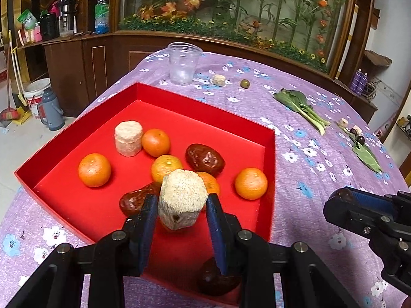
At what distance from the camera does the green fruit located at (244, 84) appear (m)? 0.440 metres.
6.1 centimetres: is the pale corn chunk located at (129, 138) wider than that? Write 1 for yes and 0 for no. 0
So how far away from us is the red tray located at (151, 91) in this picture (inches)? 11.5 inches.
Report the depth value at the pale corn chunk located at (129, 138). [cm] 19.7 centimetres.
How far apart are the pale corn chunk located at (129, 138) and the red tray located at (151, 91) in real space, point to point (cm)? 12.6 centimetres.
